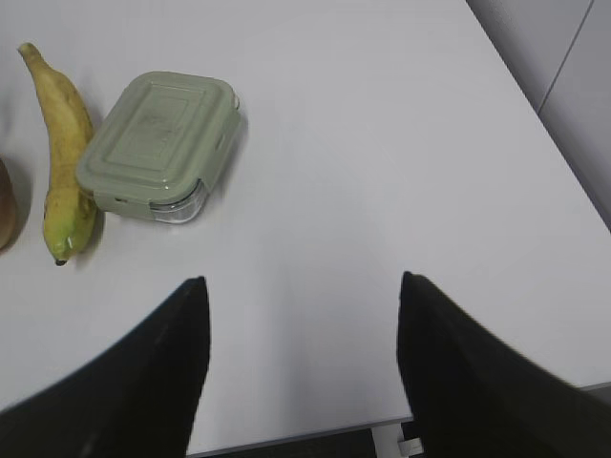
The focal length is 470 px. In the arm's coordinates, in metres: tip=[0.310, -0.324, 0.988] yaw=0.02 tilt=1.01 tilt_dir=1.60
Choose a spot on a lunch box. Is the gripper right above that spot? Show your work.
Lunch box: at (158, 142)
Where the gripper would land: (304, 439)
Offset right in the image ~ -0.114 m
Offset up in the image ~ 0.211 m
Image right, in the arm's axes = (cos(yaw), sin(yaw)) = (cos(0.02), sin(0.02)) = (1.000, 0.020)
Image up, in the arm's axes = (-sin(yaw), cos(yaw)) = (-0.020, 1.000)
Move = offset right * image right + offset up * image up = -0.114 * (1.000, 0.020) + 0.211 * (-0.020, 1.000) = (-0.118, 0.209) m
Goal = tip + move = (0.310, -0.324) + (-0.118, 0.209) = (0.192, -0.115) m
Length of the move = sqrt((-0.118)**2 + 0.209**2) = 0.240 m
Lined up (within 0.02 m)? 0.240 >= 0.02, so no
